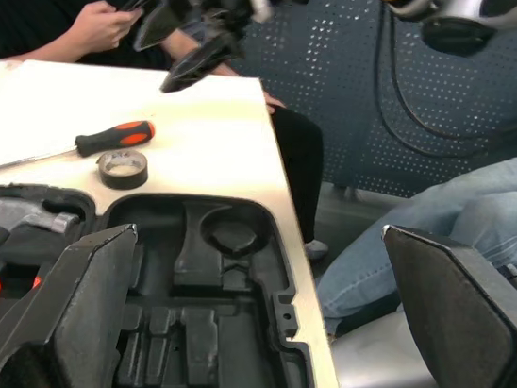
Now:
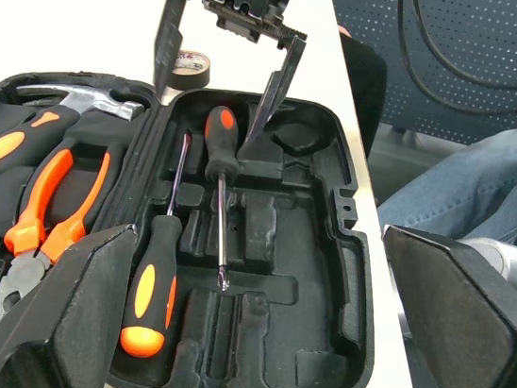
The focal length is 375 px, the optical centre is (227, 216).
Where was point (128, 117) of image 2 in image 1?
[62, 231]
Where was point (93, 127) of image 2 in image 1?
[24, 246]
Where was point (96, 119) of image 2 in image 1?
[27, 236]
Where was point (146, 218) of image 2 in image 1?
hidden
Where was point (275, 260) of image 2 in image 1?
[221, 378]
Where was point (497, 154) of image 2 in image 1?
[429, 209]
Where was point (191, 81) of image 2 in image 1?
[129, 182]
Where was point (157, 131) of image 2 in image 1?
hidden
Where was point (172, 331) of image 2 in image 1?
out of view
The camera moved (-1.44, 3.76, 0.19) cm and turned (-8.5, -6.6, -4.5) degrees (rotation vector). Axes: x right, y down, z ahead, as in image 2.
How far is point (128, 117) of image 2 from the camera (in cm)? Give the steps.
Same point in image 1: (62, 231)
Lens distortion: small
With the camera's turn undone = (62, 231) rotated by (8.5, 6.6, 4.5) degrees = (112, 165)
Disparity in y = 165 - 117 = 48 px
Pixels from centre = 165 - 216 = -51 px
Depth = (focal length × move down - pixels from centre × move ahead) / disparity = (375 × 3.76 - (-51) × 0.19) / 48 = (1410 - (-9.69)) / 48 = 1419.69 / 48 = 29.6 cm
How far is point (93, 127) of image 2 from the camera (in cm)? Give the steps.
Same point in image 1: (24, 246)
Lens distortion: small
With the camera's turn undone = (24, 246) rotated by (8.5, 6.6, 4.5) degrees = (77, 177)
Disparity in y = 177 - 127 = 50 px
Pixels from centre = 177 - 216 = -39 px
Depth = (focal length × move down - pixels from centre × move ahead) / disparity = (375 × 3.76 - (-39) × 0.19) / 50 = (1410 - (-7.41)) / 50 = 1417.41 / 50 = 28.3 cm
